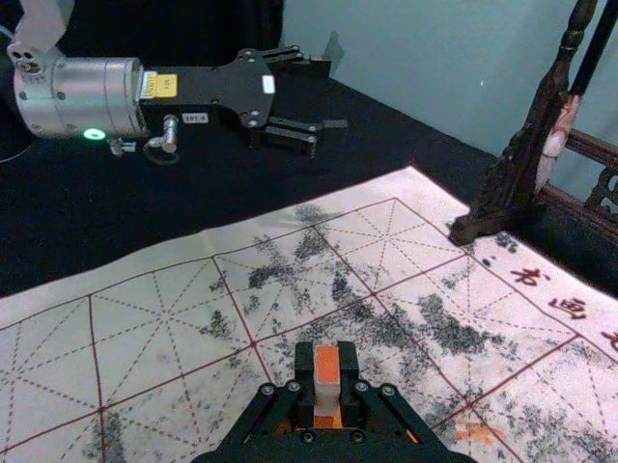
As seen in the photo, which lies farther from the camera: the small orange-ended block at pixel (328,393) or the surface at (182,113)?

The surface at (182,113).

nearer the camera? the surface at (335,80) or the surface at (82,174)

The surface at (82,174).

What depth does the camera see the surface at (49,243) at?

13.6 inches.

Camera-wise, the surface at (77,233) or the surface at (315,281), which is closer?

The surface at (315,281).

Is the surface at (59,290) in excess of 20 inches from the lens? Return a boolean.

False

